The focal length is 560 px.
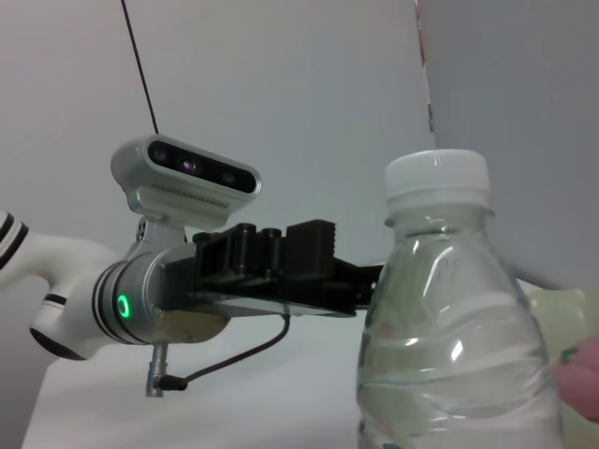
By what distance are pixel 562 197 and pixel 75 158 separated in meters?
0.599

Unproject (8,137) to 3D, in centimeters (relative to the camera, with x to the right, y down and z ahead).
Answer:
(-37.6, -11.1, 72.4)

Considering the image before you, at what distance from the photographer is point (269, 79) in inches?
31.08

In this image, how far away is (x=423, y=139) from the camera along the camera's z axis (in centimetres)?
86.5

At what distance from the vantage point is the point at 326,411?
0.516 m

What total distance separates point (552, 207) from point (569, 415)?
1.032 ft

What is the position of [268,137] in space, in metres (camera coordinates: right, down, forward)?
(-0.054, -0.127, 0.807)

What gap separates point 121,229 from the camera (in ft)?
2.581

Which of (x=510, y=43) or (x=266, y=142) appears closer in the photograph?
(x=510, y=43)

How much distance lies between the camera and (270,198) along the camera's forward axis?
82.7 centimetres

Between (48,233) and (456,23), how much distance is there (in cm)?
60.0

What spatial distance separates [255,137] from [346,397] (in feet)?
1.341

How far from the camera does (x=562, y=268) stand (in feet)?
2.141

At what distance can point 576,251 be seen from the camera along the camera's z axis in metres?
0.621

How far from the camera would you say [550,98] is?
597 mm

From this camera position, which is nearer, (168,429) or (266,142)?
(168,429)

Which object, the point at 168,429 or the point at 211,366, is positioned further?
the point at 211,366
